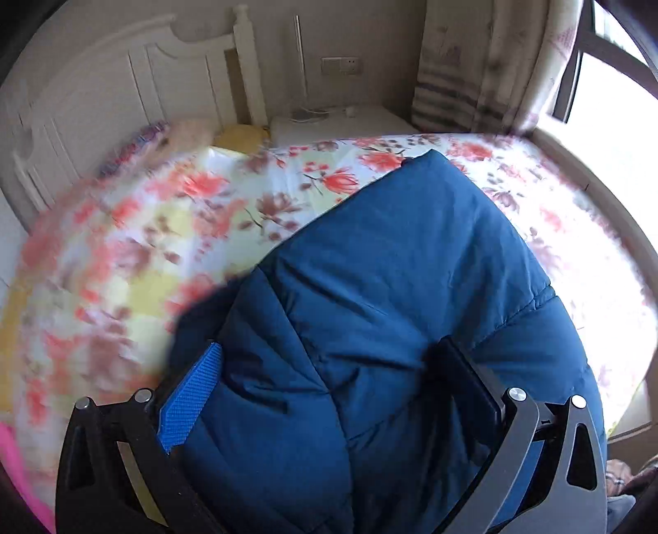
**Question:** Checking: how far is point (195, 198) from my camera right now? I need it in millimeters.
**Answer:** Around 329 millimeters

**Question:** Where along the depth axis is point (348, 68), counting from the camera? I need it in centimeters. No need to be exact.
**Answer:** Around 84 centimeters

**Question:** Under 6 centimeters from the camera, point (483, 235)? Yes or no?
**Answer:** No

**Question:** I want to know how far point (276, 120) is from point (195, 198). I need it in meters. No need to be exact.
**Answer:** Around 0.79 meters

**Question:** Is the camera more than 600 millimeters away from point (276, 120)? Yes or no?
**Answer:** Yes

